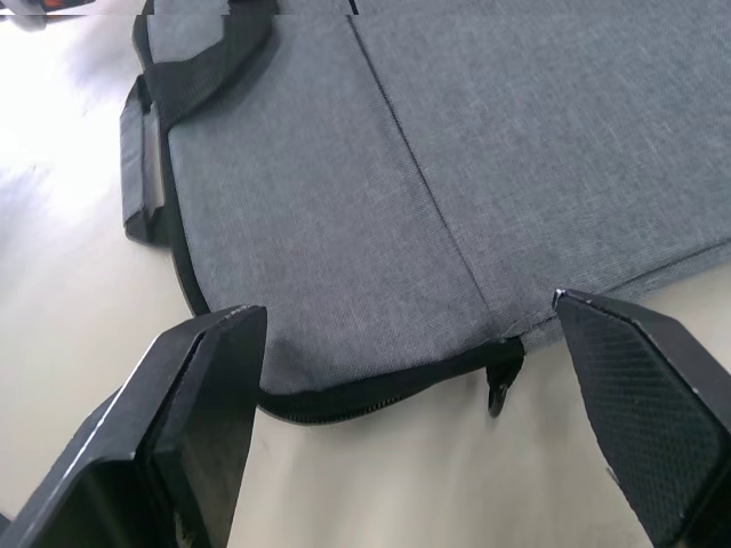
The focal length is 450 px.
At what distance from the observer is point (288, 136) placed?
14.0 cm

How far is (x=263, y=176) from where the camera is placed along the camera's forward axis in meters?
0.137

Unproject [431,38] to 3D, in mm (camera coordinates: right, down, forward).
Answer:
(20, -70, 135)

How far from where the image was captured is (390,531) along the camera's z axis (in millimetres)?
115

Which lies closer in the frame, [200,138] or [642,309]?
[642,309]

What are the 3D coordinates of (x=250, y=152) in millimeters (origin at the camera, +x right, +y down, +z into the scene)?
(-37, -37, 142)

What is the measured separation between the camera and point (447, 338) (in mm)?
109

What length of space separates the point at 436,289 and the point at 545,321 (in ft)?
0.086

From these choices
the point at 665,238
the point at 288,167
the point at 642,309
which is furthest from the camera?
the point at 288,167

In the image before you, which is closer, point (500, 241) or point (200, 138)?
point (500, 241)

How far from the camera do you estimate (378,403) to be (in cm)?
11.4

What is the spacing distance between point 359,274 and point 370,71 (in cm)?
6.7

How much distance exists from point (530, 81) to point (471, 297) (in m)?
0.063

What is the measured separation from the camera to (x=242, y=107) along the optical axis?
0.495 feet

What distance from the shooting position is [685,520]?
0.061 metres

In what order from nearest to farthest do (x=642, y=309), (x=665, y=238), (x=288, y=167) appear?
(x=642, y=309) < (x=665, y=238) < (x=288, y=167)

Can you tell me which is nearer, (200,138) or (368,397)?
(368,397)

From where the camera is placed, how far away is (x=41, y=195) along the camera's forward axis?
24.3 cm

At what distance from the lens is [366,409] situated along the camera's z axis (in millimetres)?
115

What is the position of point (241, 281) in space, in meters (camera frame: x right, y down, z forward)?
(-0.035, 0.003, 0.126)

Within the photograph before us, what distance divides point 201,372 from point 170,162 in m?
0.114

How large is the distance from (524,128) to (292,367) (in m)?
0.087

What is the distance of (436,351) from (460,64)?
8.2cm
